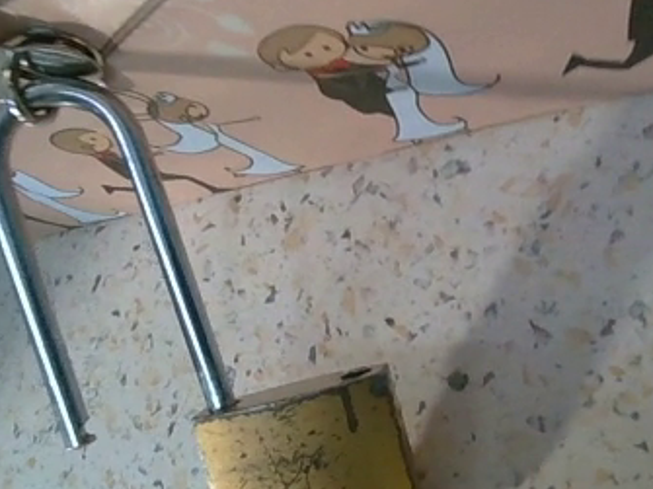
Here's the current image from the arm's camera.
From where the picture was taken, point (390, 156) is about 14.2cm away.
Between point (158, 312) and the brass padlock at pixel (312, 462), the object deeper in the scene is point (158, 312).
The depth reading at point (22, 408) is 19.4cm.
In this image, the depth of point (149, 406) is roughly 16.5cm.
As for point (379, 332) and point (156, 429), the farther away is point (156, 429).
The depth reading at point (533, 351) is 11.3cm.
